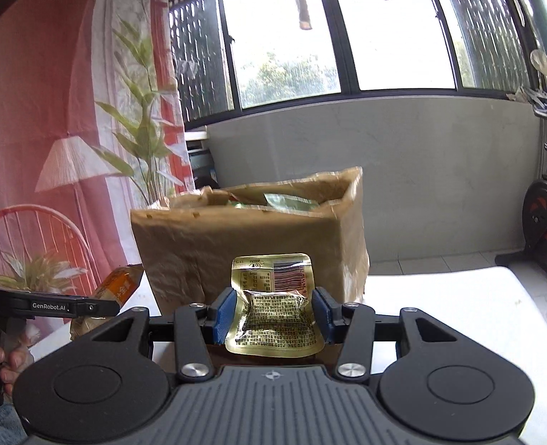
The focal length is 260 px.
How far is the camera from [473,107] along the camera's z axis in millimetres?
1144

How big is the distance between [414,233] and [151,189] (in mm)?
1457

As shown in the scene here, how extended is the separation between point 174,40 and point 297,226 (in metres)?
2.208

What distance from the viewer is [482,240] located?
1356mm

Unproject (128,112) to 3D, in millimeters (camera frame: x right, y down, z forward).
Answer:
(-454, -348, 700)

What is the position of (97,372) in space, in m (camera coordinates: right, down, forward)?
(-0.043, 0.036, 0.047)

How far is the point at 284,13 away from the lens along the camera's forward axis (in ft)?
4.497

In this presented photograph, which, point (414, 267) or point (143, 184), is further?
point (414, 267)

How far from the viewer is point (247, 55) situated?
1.540 m

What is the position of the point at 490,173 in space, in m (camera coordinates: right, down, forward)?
(1.339, -0.310, 1.225)

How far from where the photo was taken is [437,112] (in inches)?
48.46

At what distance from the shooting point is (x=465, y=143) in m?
1.231

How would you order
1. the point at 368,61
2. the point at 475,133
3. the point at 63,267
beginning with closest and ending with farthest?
the point at 63,267, the point at 475,133, the point at 368,61

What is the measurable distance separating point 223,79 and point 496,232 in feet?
7.033

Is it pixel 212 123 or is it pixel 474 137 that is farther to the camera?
pixel 212 123

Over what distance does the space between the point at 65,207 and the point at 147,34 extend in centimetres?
68.6

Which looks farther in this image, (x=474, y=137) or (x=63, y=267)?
(x=474, y=137)

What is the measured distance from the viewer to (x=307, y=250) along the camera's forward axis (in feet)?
0.783

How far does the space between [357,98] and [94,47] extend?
1.382 meters

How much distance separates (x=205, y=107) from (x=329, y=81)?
0.900 m

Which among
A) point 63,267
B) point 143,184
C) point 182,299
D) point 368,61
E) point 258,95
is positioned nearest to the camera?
point 182,299

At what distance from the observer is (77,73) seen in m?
0.505

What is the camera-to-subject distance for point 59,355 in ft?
0.158
